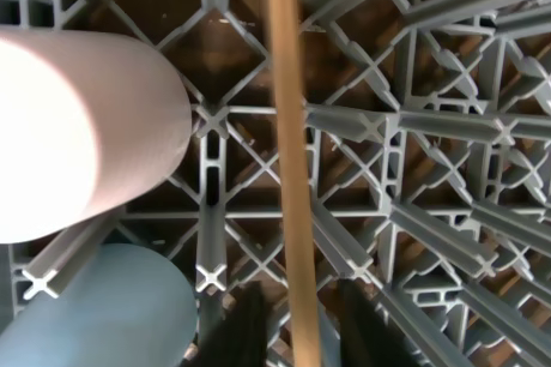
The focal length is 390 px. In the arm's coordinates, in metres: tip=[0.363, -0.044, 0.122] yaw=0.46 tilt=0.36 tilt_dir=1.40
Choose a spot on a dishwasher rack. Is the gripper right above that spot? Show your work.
Dishwasher rack: pixel (538, 196)
Spot straight below the gripper: (246, 204)
Error right in the picture ≈ 0.181 m
Error up in the picture ≈ -0.002 m
Picture right, in the arm's axes = (cos(yaw), sin(yaw)) = (cos(0.46), sin(0.46)) = (0.896, 0.444)
Picture up, in the arm's axes = (-sin(yaw), cos(yaw)) = (-0.444, 0.896)
Move = error right × picture right + error up × picture up = 0.181 × (0.896, 0.444) + (-0.002) × (-0.444, 0.896) = (0.163, 0.079) m
Target = tip + move = (0.363, -0.044) + (0.163, 0.079) = (0.526, 0.035) m
Distance to move = √(0.163² + 0.079²) = 0.181 m
Lined up (within 0.02 m)? 0.181 ≥ 0.02, so no
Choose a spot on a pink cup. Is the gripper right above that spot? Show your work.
Pink cup: pixel (22, 136)
Spot straight below the gripper: (246, 204)
Error right in the picture ≈ -0.065 m
Error up in the picture ≈ 0.042 m
Picture right, in the arm's axes = (cos(yaw), sin(yaw)) = (cos(0.46), sin(0.46)) = (0.896, 0.444)
Picture up, in the arm's axes = (-sin(yaw), cos(yaw)) = (-0.444, 0.896)
Move = error right × picture right + error up × picture up = -0.065 × (0.896, 0.444) + 0.042 × (-0.444, 0.896) = (-0.077, 0.009) m
Target = tip + move = (0.363, -0.044) + (-0.077, 0.009) = (0.286, -0.035) m
Distance to move = √((-0.077)² + 0.009²) = 0.078 m
Lined up (within 0.02 m)? 0.078 ≥ 0.02, so no
